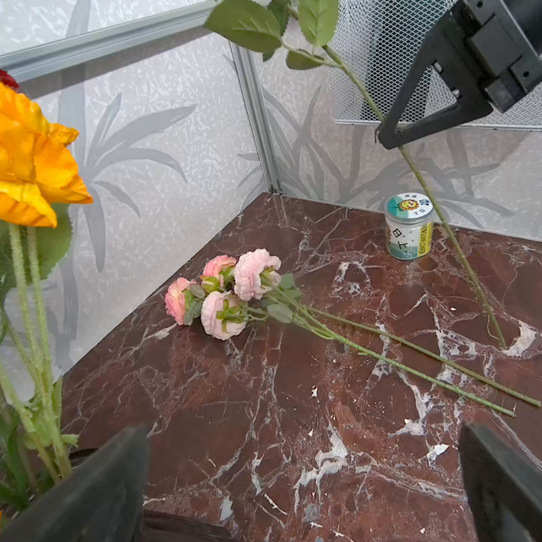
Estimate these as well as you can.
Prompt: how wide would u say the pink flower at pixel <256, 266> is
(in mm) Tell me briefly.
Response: Roughly 67 mm.

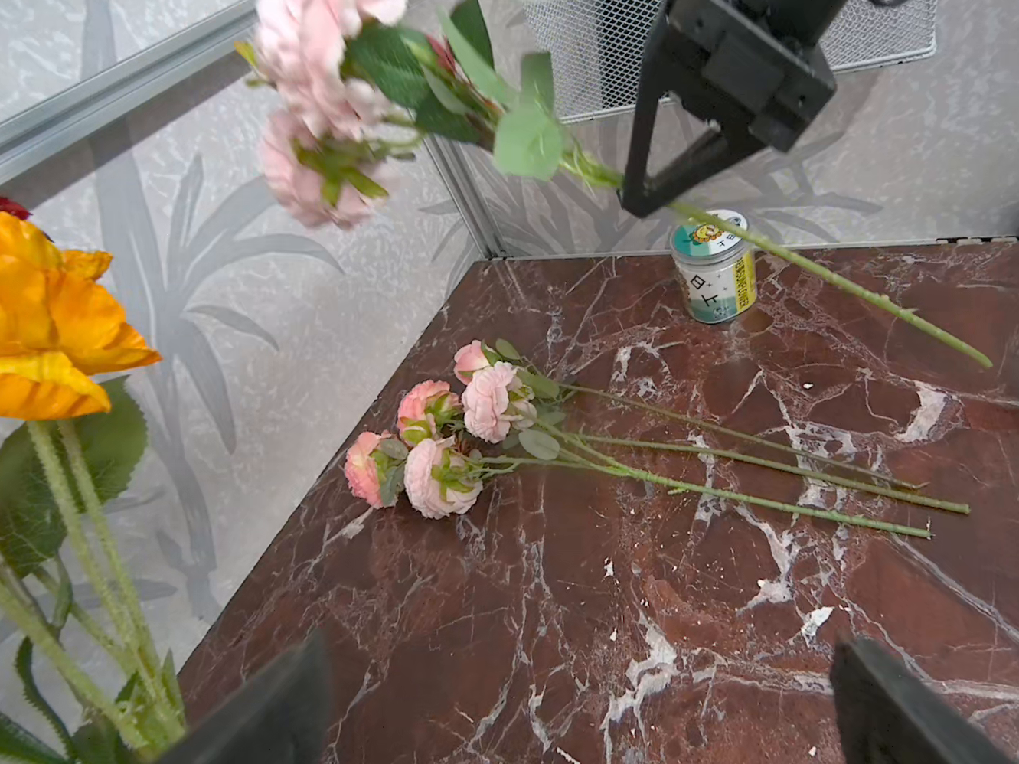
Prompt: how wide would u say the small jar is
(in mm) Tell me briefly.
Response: Roughly 81 mm.

